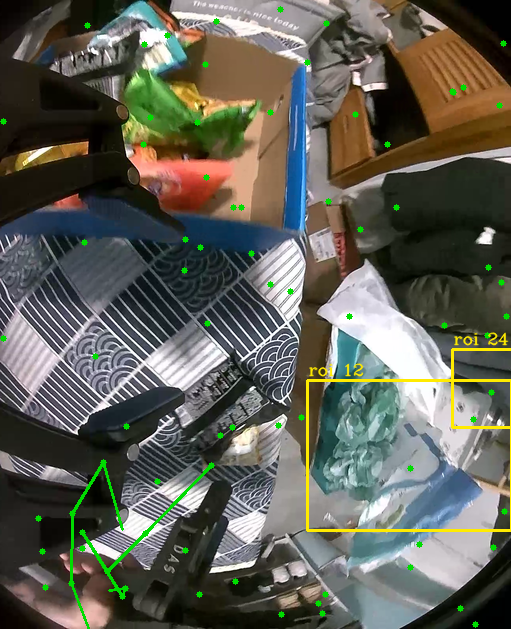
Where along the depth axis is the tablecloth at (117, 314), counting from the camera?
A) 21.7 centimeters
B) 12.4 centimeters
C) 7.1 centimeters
A
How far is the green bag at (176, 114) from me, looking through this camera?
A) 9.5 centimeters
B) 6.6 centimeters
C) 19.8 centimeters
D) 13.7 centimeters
D
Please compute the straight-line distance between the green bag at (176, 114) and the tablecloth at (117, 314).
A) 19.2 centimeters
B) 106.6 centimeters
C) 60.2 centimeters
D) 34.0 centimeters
A
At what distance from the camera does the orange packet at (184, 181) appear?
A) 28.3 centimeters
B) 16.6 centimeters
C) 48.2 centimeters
B
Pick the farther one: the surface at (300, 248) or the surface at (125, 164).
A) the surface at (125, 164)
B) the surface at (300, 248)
B
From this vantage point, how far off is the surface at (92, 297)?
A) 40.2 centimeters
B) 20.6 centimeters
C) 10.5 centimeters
B
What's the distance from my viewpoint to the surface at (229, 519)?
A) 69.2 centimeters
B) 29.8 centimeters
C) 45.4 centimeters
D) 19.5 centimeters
B
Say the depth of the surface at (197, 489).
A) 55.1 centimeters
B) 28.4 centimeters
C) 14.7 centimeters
B
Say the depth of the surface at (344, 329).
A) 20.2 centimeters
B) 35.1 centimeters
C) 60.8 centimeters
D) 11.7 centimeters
B
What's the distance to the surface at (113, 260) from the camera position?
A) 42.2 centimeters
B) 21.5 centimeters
B
